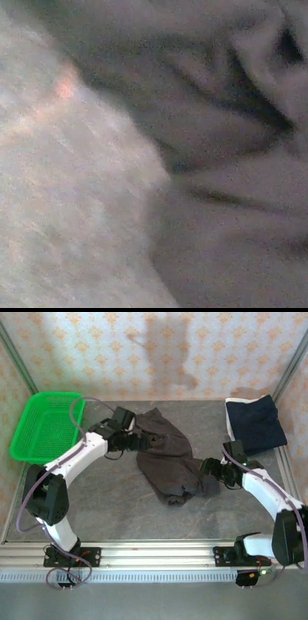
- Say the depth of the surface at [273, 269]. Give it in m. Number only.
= 0.212
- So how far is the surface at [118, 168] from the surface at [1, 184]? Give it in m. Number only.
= 0.056
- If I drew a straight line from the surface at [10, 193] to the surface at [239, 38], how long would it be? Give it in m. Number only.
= 0.133
